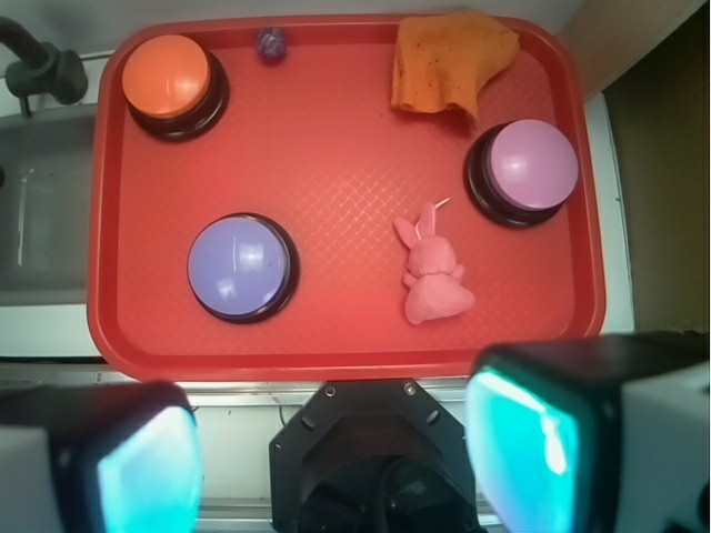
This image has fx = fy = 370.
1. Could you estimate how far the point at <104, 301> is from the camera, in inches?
The depth is 11.0 inches.
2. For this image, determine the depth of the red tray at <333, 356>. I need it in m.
Estimated at 0.286 meters.
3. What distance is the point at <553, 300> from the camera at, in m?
0.294 meters, roughly.
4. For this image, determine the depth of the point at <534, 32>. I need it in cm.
Maybe 30.1 centimeters.
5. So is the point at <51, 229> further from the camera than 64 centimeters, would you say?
No
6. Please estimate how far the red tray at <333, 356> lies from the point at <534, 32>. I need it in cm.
32.7 centimeters
